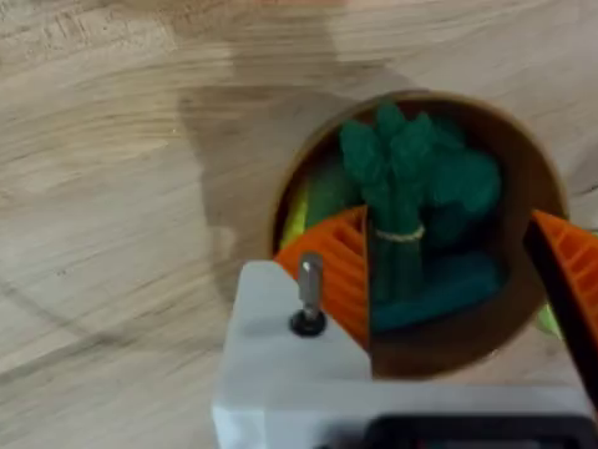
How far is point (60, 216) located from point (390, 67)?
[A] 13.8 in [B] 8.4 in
B
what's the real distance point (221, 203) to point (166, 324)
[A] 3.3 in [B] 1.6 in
A
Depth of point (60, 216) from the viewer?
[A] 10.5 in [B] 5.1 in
A
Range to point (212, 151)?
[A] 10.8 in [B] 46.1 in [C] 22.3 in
A
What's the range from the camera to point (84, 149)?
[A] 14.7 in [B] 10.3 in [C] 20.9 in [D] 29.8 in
B
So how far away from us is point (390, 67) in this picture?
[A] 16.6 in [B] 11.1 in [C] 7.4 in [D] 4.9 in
B
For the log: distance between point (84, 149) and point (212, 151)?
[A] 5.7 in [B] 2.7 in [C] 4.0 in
B
